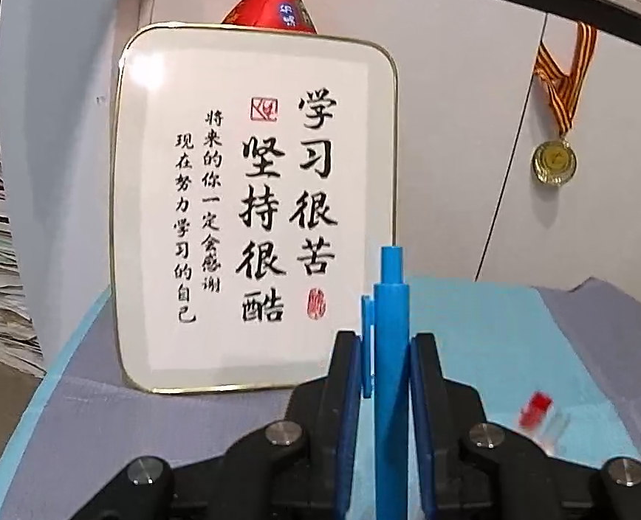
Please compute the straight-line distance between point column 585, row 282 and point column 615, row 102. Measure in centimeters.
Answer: 26.3 cm
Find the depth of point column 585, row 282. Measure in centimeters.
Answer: 52.5 cm
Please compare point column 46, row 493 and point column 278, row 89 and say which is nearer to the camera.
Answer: Point column 46, row 493
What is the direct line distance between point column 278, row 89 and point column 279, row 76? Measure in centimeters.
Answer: 0.9 cm
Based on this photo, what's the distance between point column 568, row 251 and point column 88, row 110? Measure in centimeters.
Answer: 73.2 cm
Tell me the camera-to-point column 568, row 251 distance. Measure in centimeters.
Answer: 62.8 cm
